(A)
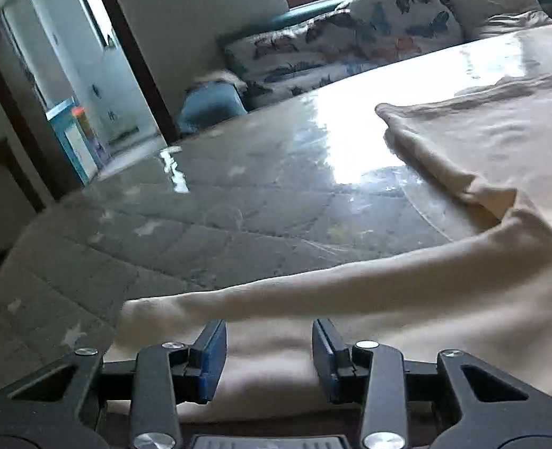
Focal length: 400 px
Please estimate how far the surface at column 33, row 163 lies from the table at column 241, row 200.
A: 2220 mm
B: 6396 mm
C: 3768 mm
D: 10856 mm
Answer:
A
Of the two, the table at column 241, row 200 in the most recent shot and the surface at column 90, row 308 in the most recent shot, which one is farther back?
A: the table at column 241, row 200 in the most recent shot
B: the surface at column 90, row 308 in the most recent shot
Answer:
A
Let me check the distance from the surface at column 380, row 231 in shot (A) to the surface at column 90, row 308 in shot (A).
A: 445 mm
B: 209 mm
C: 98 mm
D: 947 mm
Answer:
B
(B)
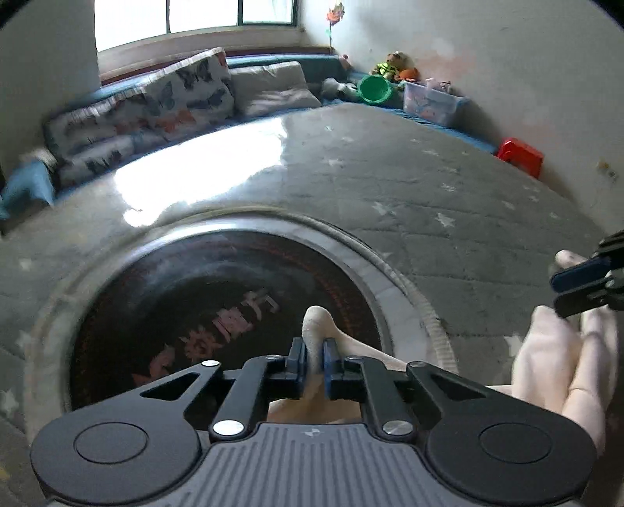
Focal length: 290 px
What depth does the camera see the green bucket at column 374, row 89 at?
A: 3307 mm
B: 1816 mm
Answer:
B
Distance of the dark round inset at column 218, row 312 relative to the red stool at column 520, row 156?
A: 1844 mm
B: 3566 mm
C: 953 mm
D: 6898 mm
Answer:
A
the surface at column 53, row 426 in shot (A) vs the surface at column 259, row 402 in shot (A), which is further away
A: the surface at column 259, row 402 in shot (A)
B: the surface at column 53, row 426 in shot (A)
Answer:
A
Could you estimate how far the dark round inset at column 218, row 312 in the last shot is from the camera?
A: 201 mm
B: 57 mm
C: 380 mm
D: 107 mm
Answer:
A
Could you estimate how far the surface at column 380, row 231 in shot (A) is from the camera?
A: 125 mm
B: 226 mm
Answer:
B
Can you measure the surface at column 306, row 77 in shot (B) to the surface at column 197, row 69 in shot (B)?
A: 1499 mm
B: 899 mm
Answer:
B
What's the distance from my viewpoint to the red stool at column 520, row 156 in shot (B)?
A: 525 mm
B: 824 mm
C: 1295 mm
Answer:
C
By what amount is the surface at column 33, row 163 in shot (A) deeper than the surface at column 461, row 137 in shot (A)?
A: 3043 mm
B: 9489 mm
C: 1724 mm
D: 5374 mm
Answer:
C
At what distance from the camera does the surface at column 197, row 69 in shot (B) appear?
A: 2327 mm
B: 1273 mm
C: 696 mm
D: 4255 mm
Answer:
B
